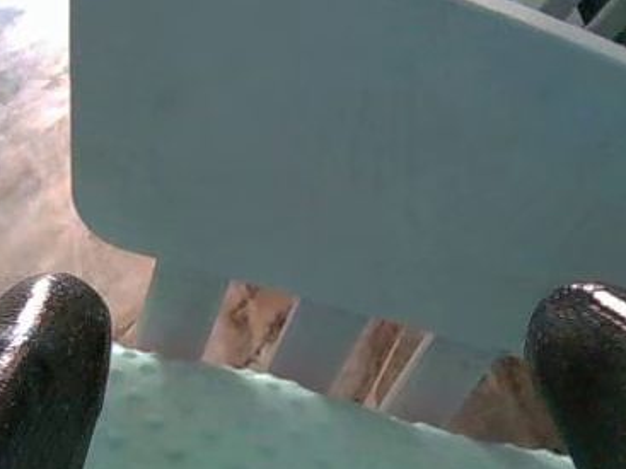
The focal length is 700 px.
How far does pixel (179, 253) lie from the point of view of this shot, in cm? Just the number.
40.1
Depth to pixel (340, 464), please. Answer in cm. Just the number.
35.8
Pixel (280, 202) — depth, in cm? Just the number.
37.9
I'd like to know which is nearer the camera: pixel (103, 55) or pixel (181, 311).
pixel (103, 55)
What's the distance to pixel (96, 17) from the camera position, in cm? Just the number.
32.0
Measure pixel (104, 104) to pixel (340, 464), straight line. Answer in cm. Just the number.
21.8
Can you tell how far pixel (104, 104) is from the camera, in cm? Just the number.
34.5
